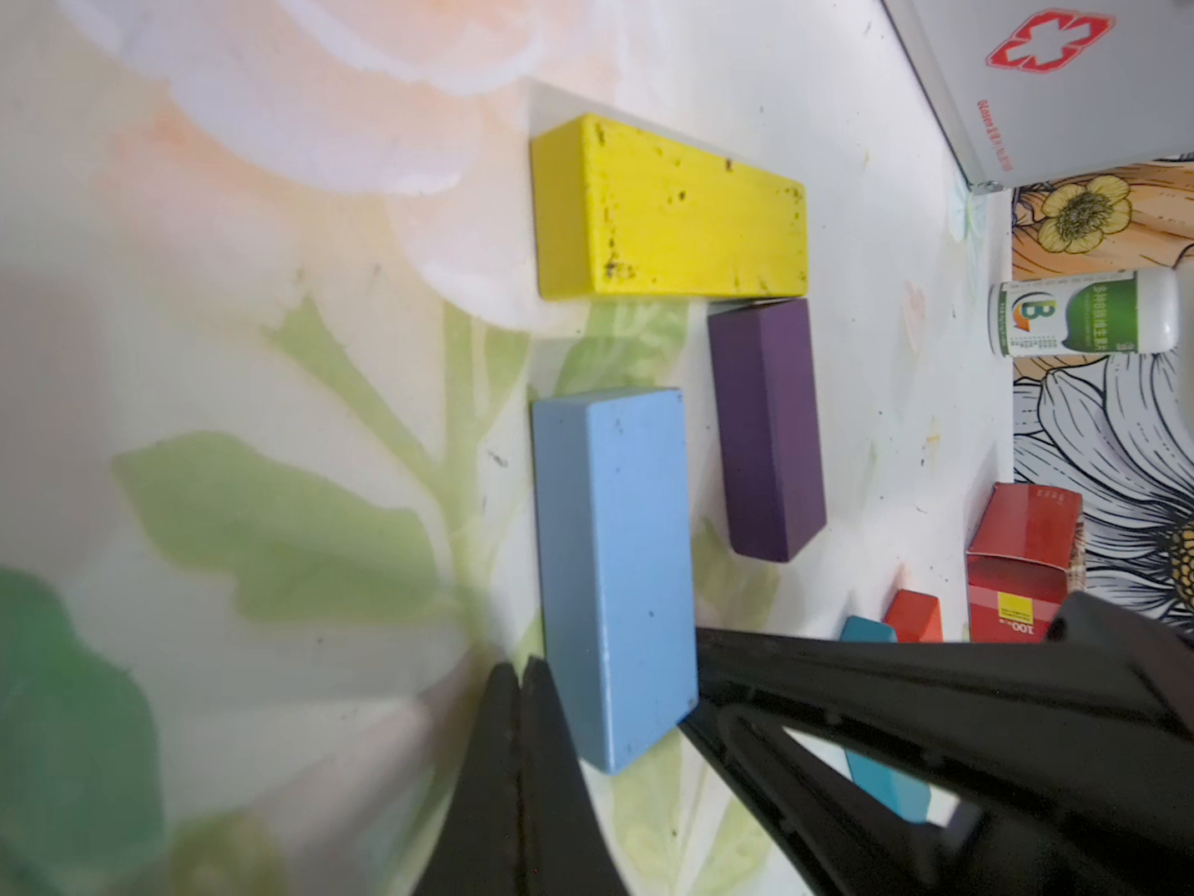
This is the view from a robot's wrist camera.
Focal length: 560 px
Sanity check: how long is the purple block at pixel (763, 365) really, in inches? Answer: 2.4 inches
